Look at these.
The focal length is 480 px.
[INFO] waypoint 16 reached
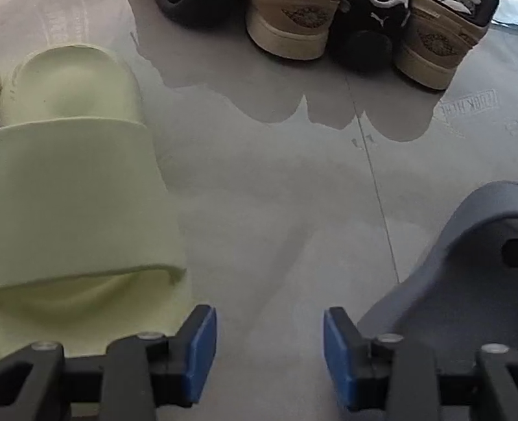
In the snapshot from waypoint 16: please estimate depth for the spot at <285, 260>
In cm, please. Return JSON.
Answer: {"result_cm": 29.7}
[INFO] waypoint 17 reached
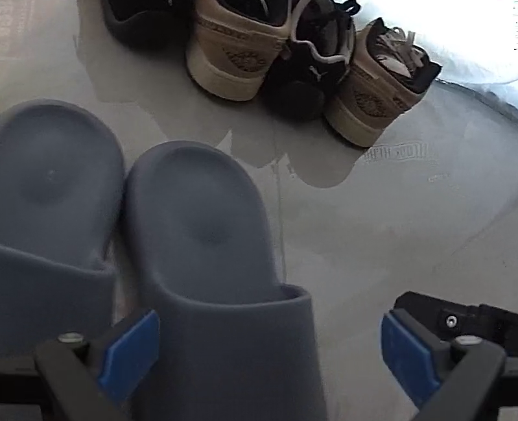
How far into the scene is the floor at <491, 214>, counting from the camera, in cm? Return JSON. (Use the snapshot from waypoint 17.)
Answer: {"result_cm": 57.7}
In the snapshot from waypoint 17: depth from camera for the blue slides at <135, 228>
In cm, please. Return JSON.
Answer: {"result_cm": 28.3}
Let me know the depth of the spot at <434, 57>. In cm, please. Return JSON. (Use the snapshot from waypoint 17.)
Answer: {"result_cm": 70.8}
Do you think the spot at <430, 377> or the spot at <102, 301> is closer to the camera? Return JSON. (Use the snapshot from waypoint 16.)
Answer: {"result": "spot at <430, 377>"}
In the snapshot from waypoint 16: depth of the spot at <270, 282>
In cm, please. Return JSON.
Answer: {"result_cm": 28.4}
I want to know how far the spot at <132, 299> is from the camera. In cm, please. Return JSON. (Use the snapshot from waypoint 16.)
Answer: {"result_cm": 21.9}
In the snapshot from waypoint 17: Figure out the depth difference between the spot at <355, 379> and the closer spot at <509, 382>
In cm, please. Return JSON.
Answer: {"result_cm": 25.3}
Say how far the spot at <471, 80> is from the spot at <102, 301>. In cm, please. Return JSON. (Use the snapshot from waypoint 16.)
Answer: {"result_cm": 48.1}
